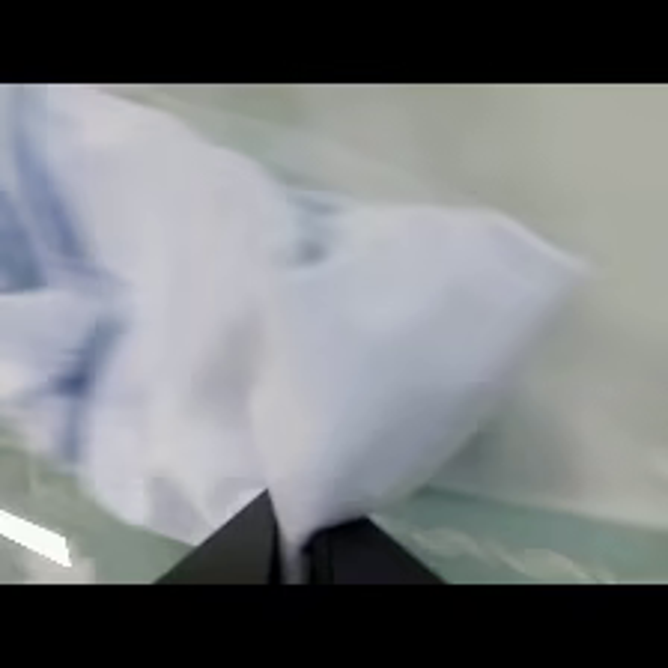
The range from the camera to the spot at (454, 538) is 8.8 in.
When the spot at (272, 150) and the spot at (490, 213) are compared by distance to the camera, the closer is the spot at (490, 213).
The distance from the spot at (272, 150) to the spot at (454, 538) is 5.9 in.
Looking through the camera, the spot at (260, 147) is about 10.0 in away.
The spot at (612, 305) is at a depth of 7.0 in.
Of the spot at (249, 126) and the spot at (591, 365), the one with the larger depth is the spot at (249, 126).
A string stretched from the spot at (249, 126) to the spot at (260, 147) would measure 0.4 in.
